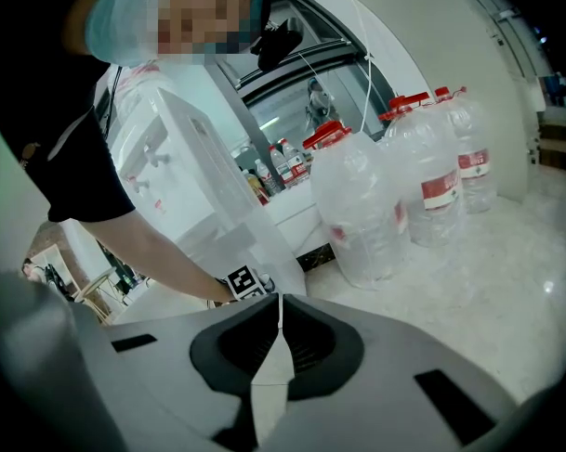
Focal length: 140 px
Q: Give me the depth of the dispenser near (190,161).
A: 26.2 cm
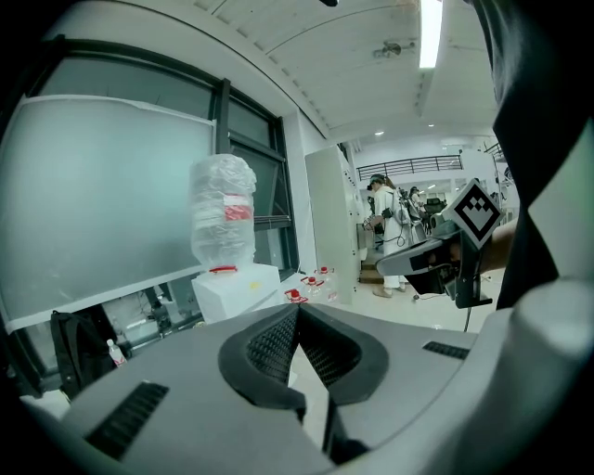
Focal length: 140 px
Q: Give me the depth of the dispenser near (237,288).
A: 47.1 cm
